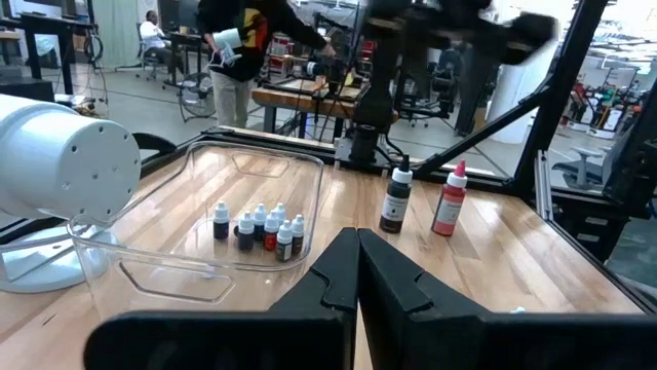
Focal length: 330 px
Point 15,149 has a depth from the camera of 0.267 meters.
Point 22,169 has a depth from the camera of 0.268 meters.
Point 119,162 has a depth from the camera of 0.327 meters.
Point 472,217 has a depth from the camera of 0.627 meters.
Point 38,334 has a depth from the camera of 0.273 meters.
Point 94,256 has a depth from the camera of 0.337 meters.
